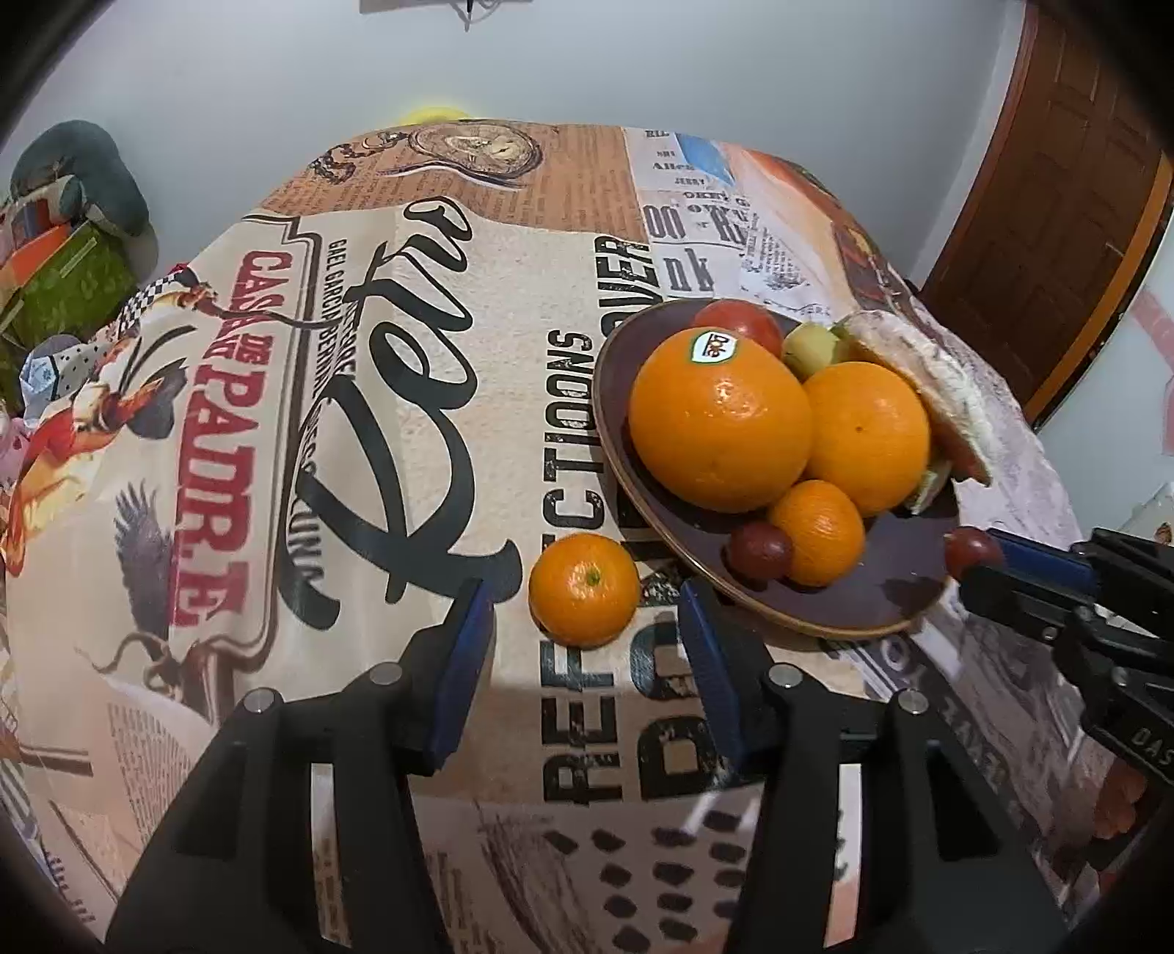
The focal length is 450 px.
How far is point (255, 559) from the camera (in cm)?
13.3
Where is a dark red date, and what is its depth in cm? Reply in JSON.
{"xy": [759, 550], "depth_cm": 12.9}
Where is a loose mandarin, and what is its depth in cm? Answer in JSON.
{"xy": [584, 588], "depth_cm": 12.4}
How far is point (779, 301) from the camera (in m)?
0.286
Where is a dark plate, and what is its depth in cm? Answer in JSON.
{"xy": [866, 593], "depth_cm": 14.9}
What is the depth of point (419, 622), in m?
0.134
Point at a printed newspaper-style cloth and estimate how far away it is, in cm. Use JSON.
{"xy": [366, 367], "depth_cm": 17.8}
